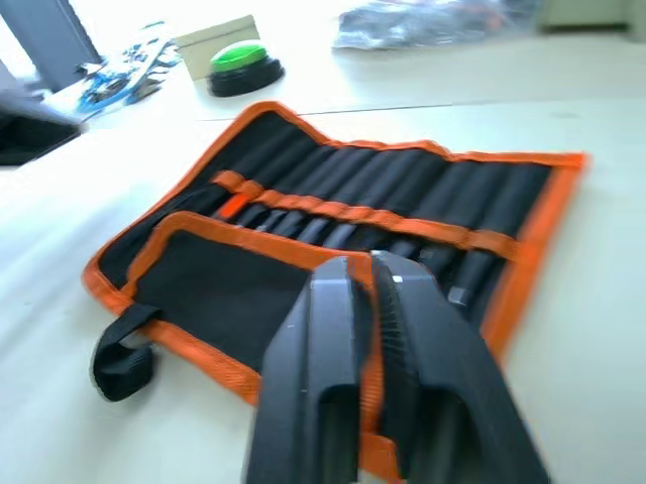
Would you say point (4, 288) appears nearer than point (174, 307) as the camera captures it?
No

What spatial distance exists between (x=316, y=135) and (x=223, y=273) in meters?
0.12

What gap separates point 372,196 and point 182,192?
0.398ft

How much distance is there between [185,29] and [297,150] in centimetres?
34.1

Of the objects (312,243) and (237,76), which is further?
(237,76)

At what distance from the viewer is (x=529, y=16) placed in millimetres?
311

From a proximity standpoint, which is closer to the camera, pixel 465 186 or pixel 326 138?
pixel 465 186

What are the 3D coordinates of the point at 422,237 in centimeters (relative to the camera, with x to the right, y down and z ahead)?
(4.3, -0.1, 17.4)

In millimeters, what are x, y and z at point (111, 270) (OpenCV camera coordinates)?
(-114, 16, 210)

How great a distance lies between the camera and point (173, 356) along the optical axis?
0.547ft

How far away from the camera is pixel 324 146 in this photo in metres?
0.26

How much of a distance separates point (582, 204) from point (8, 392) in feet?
0.88

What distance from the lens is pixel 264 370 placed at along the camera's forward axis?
0.06 meters

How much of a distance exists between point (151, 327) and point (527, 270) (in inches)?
6.22

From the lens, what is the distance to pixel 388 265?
0.285 ft

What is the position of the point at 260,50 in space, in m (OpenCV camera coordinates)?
(-0.067, -0.197, 0.408)

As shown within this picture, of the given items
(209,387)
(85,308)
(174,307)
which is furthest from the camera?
(85,308)

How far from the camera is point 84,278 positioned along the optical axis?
0.21m

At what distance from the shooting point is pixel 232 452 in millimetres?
129

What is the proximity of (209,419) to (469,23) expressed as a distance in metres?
0.35

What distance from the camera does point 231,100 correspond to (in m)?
0.41

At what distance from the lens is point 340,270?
8.3 cm

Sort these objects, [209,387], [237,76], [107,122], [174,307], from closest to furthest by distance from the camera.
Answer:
[209,387], [174,307], [237,76], [107,122]
